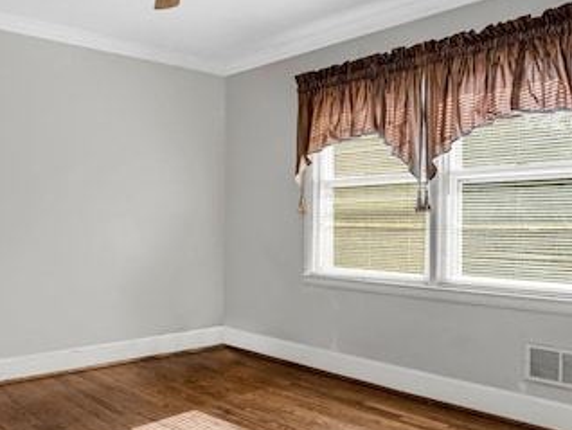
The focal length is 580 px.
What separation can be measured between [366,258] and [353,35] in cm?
164

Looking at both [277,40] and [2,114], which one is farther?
[277,40]

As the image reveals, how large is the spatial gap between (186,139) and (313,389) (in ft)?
7.80

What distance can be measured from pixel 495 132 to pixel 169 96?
2595 millimetres

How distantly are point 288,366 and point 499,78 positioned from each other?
257 centimetres

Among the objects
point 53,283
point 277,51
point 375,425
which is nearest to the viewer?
point 375,425

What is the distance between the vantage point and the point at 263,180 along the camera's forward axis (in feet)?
16.8

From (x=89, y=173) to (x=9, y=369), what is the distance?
1585 millimetres

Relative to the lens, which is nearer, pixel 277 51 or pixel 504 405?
pixel 504 405

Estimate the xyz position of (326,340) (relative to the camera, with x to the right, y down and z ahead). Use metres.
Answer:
(0.28, 0.97, 4.59)

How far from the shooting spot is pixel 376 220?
14.6 ft

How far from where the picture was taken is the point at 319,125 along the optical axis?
4598 millimetres

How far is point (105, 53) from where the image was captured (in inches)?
178

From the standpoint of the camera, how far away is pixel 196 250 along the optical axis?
17.0 feet

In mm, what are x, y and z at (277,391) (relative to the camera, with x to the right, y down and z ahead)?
(-76, 1222, 4076)

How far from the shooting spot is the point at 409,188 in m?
4.26

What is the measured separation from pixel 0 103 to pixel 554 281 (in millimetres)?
3707

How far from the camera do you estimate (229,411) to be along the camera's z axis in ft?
11.8

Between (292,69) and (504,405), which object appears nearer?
(504,405)

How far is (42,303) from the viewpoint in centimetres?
411

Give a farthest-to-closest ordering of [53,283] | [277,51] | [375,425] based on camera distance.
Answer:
[277,51] > [53,283] > [375,425]

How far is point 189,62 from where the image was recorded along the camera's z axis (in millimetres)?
5120

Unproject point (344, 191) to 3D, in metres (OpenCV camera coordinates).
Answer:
(0.42, -0.18, 4.65)
